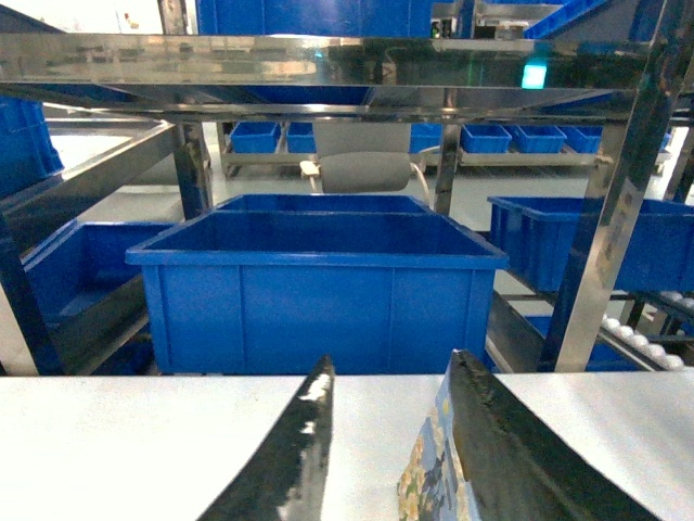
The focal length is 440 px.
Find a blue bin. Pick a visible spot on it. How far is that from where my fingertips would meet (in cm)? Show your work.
Where the fingertips would meet: pixel (395, 369), depth ≈ 10.0 cm
Blue bin: pixel (254, 292), depth ≈ 53.7 cm
Ahead = object depth - fingertip depth = 53.7 - 10.0 = 43.7 cm
Right of the fingertips ≈ -13.5 cm
Down from the fingertips ≈ 0.4 cm
Distance = √(ahead² + right² + down²) = √(43.7² + (-13.5)² + 0.4²) = 45.7 cm
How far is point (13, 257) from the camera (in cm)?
46.9
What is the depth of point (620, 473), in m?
0.40
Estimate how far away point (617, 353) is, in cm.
73.4
